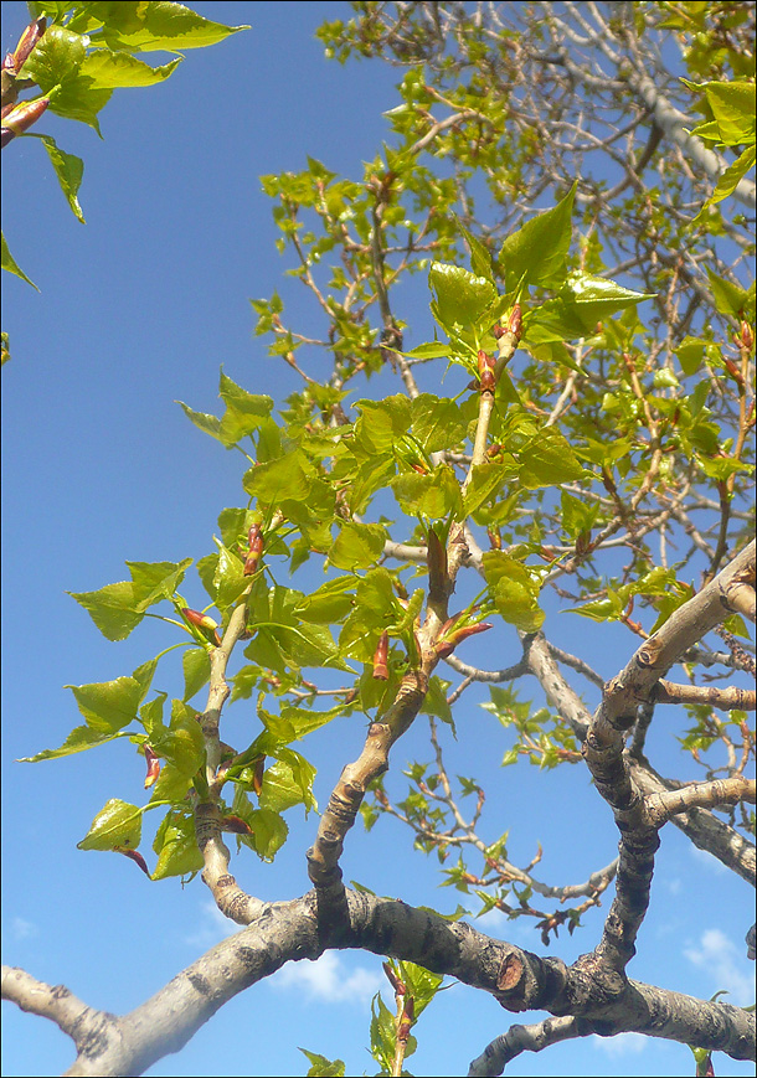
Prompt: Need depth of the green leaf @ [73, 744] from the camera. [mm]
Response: 302 mm.

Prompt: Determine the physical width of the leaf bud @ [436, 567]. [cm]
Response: It's about 0.6 cm across.

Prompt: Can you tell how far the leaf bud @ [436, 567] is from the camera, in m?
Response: Roughly 0.292 m from the viewpoint.

